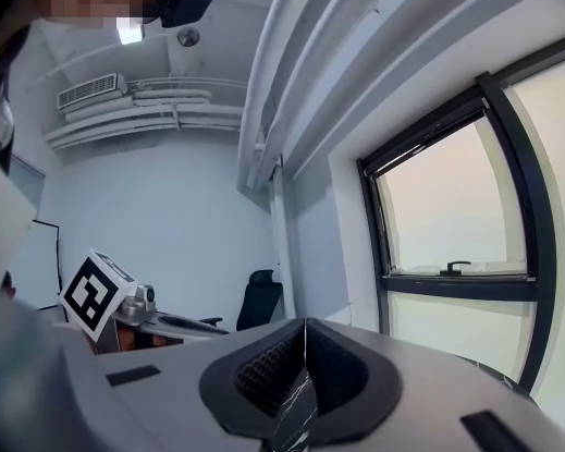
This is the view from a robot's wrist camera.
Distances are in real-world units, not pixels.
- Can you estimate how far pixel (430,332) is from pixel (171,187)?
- 2.70 m
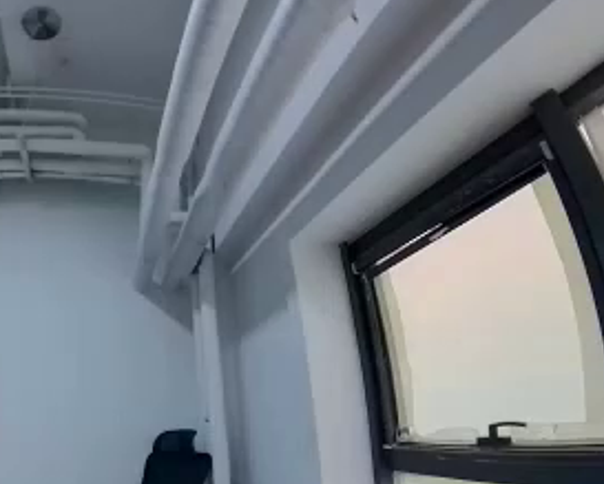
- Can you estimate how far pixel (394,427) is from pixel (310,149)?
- 1.10 m
